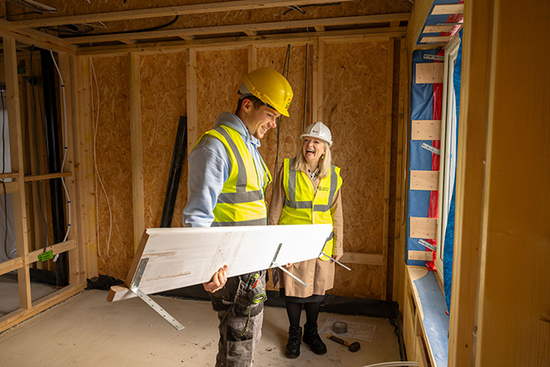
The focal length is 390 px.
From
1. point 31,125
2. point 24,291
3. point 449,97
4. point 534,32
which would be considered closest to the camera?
point 534,32

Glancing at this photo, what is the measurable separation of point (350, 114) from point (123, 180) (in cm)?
253

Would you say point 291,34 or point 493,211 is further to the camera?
point 291,34

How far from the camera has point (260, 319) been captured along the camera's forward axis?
1993 millimetres

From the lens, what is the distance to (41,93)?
13.9 ft

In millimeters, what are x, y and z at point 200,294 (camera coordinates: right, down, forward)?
(-764, 1131, 3971)

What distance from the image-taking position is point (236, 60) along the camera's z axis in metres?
3.84

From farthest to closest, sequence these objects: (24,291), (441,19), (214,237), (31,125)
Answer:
(31,125) > (24,291) > (441,19) > (214,237)

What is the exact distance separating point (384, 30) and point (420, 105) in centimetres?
99

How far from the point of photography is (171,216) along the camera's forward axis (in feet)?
13.4

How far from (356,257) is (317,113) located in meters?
1.39

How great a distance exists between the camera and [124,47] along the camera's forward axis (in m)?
4.04

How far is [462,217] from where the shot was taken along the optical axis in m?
1.17

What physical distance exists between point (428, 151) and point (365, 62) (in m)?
1.17

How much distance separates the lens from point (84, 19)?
3154 mm

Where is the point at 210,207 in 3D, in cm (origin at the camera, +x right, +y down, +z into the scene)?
(-27, 10, 163)

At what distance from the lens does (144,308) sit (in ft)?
12.2

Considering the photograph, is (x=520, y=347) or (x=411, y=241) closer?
(x=520, y=347)

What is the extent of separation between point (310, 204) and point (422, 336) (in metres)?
1.15

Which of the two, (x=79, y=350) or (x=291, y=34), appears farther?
(x=291, y=34)

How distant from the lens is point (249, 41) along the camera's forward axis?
145 inches

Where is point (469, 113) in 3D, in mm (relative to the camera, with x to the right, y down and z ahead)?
(568, -205, 1138)

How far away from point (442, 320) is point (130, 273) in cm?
163
